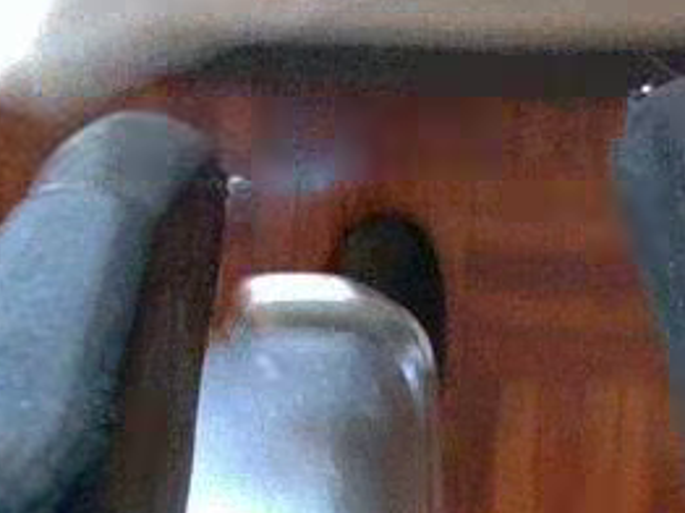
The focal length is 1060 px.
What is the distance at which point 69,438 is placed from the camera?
0.059 metres

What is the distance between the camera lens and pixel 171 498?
7.3 centimetres

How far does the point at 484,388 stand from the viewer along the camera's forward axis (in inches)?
26.33

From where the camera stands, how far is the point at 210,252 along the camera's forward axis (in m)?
0.090

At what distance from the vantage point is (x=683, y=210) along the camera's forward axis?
0.079 meters

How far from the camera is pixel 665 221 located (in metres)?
0.083

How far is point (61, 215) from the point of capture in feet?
0.238

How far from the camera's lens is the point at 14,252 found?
0.228 feet
